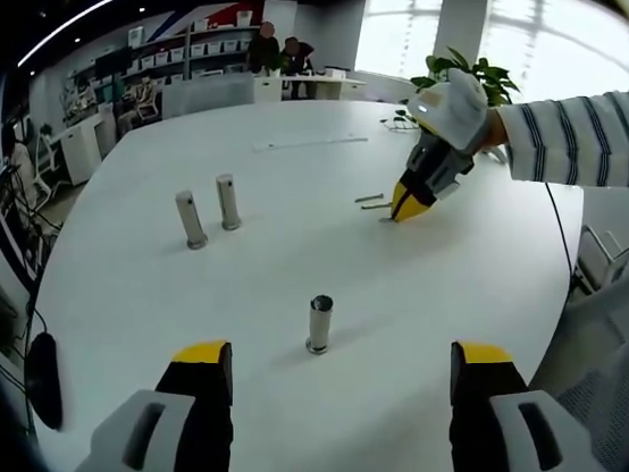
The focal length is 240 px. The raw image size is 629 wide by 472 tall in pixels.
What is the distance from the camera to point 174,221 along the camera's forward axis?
0.289 meters

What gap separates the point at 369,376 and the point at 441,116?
23.4 cm

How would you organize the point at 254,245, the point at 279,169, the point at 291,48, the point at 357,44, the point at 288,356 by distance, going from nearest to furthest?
the point at 288,356 < the point at 254,245 < the point at 279,169 < the point at 291,48 < the point at 357,44

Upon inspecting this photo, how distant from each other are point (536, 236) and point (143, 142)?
3.404ft

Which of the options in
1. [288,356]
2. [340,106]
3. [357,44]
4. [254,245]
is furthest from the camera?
[357,44]

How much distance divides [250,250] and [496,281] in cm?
30.2

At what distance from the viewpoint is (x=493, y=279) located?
23.9 centimetres

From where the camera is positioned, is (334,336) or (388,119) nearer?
(334,336)

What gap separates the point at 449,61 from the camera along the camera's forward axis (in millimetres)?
570

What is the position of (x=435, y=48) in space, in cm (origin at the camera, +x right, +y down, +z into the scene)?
(135.4, -226.0, 193.5)

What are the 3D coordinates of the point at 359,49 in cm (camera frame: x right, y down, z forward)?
(67.2, -320.3, 316.0)

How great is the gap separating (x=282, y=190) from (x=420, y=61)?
3268mm

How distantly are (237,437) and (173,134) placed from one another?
76.1 centimetres

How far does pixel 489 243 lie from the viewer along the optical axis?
293mm

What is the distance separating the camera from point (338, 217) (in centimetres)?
31.4

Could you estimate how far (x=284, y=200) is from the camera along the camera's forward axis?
0.338 metres

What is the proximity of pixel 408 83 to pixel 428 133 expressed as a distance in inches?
127.08

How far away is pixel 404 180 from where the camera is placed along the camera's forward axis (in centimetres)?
28.8

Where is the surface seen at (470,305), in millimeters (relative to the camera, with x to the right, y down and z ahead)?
(165, 75, 210)

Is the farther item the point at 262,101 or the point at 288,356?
the point at 262,101

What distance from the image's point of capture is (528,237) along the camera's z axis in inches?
12.43

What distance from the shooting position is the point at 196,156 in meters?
0.458
